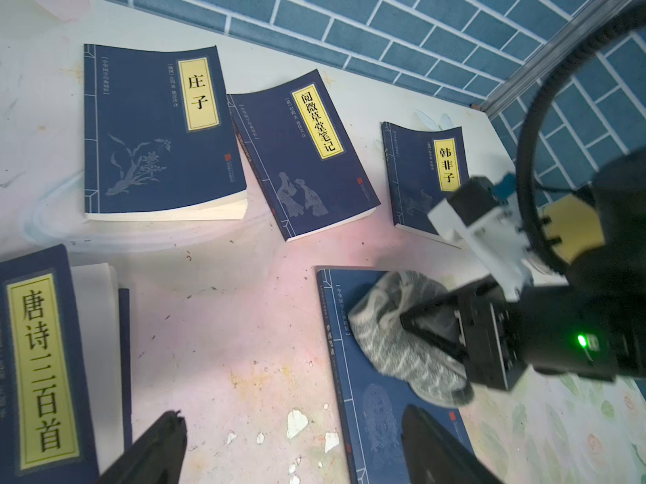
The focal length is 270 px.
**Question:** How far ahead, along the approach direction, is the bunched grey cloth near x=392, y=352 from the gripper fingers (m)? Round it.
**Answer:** 0.13 meters.

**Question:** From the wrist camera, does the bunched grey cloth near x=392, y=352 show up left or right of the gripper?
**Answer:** Right.

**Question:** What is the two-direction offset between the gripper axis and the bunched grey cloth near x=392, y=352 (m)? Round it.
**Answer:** Right: 0.09 meters, down: 0.10 meters.

